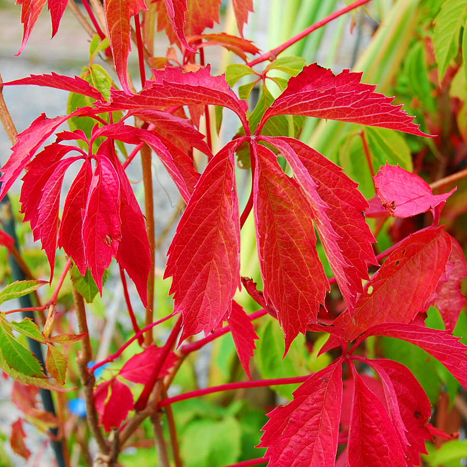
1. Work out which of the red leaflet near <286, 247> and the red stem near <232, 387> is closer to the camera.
the red leaflet
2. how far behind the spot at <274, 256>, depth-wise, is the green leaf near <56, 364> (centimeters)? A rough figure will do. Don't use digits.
five centimetres
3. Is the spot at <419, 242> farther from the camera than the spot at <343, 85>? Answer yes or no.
yes
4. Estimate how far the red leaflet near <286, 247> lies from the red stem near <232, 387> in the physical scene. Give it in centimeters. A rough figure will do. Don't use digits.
twelve centimetres
